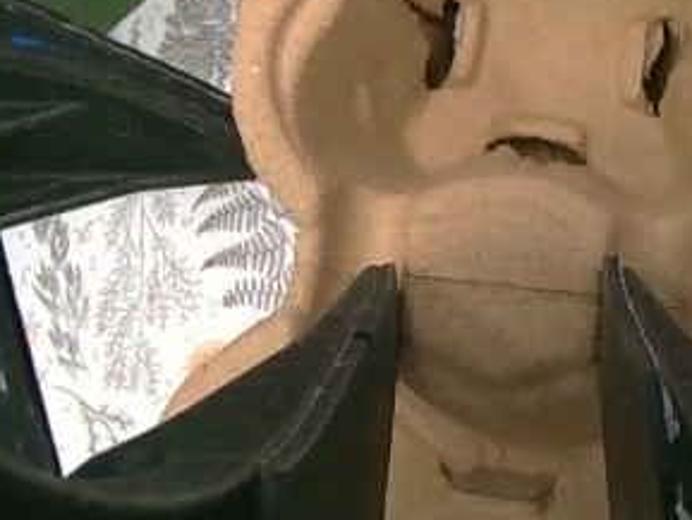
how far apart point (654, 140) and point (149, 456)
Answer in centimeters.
Around 12.4 centimeters.
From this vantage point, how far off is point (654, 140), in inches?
About 6.8 inches.
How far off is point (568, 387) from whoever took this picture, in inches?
Its depth is about 6.3 inches.
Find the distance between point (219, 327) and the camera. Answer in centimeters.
Looks like 46.9 centimeters.
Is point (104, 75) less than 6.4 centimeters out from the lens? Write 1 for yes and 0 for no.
0
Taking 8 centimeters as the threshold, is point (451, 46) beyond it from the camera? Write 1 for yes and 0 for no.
1
